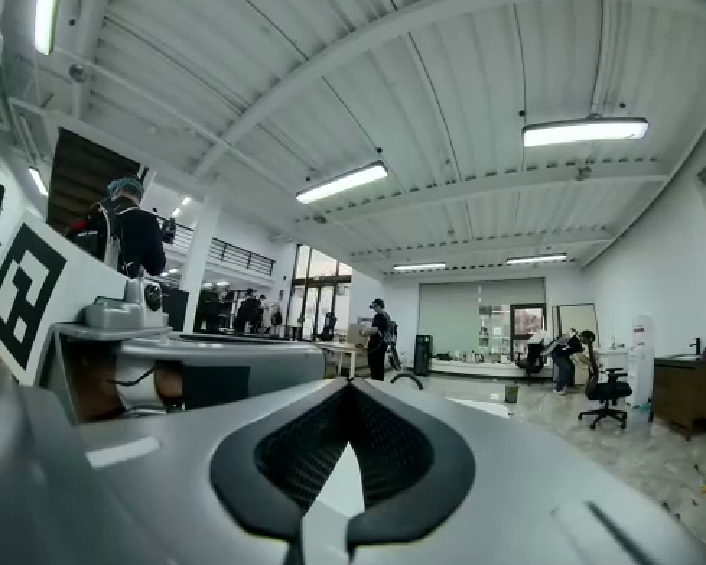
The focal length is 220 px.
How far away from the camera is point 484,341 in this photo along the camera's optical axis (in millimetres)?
4769

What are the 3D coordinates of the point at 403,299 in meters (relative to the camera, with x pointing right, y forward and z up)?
(1.246, 5.255, -0.429)

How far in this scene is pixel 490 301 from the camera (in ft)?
15.84

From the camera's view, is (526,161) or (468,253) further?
(468,253)

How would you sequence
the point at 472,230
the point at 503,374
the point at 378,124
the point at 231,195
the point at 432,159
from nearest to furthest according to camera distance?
the point at 378,124 → the point at 432,159 → the point at 231,195 → the point at 472,230 → the point at 503,374

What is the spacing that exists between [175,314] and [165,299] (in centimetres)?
14.4

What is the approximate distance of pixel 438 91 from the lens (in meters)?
1.29

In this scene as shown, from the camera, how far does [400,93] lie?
1.37 metres

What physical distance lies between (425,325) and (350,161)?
4.45 m

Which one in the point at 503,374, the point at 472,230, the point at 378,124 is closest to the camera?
the point at 378,124

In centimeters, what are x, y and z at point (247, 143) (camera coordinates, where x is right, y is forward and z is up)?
(-115.0, 199.0, 150.9)

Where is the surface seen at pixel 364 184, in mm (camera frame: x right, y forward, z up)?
(145, 2596, 1243)

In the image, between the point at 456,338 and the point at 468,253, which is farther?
the point at 456,338

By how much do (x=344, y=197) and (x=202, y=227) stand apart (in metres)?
1.91

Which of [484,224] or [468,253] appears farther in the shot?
[468,253]

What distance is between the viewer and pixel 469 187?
2173 millimetres

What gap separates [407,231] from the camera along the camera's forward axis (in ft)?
12.37

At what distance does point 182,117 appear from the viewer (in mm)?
1391

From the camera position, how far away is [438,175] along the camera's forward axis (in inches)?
88.85

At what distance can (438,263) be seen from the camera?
4.43 meters

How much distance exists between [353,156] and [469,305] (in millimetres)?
4533

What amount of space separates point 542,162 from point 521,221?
139.3cm

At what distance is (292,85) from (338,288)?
4.10m
